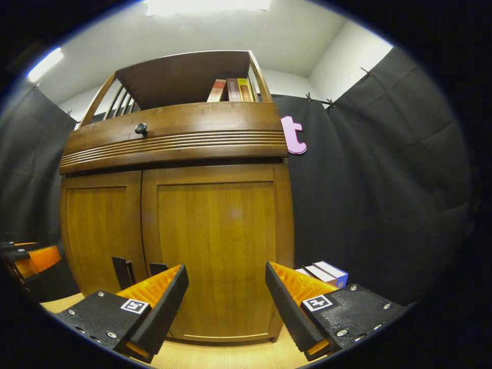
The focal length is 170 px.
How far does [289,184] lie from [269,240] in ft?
0.39

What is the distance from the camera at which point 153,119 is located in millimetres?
288

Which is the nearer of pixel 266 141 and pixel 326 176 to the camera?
pixel 266 141

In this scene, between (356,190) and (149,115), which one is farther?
(356,190)

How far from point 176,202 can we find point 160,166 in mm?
92

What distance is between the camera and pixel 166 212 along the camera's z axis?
0.867 feet

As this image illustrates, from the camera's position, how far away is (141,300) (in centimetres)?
6.4

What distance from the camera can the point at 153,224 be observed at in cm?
25.5

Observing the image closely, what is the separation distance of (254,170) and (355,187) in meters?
0.88

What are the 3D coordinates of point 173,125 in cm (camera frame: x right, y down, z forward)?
(-14.3, -13.6, 28.9)

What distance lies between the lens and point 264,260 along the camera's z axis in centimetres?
26.3

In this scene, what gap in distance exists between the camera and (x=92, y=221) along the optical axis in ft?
0.76

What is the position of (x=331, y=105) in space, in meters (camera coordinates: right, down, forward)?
(0.713, -0.707, 1.024)

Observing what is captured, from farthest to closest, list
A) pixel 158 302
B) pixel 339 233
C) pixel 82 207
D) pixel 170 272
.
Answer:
pixel 339 233 > pixel 82 207 > pixel 170 272 > pixel 158 302

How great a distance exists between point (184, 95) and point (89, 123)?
0.50 m

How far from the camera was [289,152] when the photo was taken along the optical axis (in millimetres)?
892

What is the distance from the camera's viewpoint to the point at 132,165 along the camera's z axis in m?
0.27
